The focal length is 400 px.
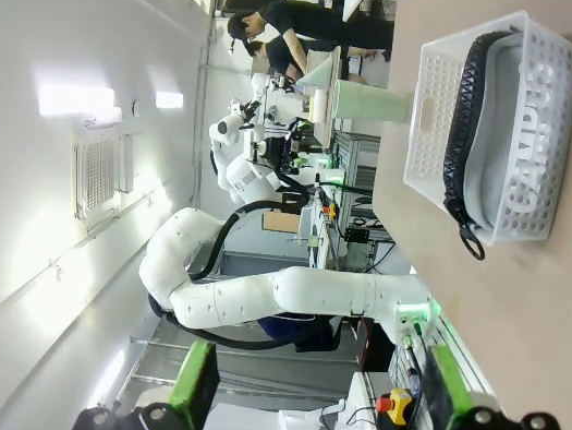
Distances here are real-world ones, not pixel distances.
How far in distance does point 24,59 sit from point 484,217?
3483 millimetres

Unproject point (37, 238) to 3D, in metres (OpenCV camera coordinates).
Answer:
(-2.197, 0.183, 3.043)

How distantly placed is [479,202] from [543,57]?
0.15 metres

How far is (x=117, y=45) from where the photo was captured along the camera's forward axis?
12.882 feet

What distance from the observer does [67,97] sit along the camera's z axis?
10.638 ft

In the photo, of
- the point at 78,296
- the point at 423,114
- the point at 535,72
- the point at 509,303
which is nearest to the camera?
the point at 535,72

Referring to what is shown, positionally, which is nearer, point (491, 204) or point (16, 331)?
point (491, 204)

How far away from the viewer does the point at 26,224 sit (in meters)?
2.90

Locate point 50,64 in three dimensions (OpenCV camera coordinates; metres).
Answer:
(-2.081, -1.353, 2.930)

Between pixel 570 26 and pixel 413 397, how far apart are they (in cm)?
86.5

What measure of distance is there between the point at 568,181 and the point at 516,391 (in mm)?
265

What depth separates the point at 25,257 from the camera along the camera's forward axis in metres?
2.89

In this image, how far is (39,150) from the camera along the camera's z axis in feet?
9.80

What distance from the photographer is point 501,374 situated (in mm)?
457

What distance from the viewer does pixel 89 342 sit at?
154.83 inches

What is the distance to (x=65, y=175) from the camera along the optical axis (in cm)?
338.8

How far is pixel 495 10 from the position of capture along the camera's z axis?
0.47 m

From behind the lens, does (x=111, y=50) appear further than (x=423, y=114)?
Yes

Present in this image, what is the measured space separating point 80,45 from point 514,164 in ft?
13.32

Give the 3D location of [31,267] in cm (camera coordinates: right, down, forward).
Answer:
(-222.4, 43.5, 295.4)

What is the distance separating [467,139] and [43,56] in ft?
11.83

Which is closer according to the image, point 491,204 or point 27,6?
point 491,204

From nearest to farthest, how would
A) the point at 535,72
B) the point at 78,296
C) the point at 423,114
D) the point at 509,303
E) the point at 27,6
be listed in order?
the point at 535,72, the point at 509,303, the point at 423,114, the point at 27,6, the point at 78,296
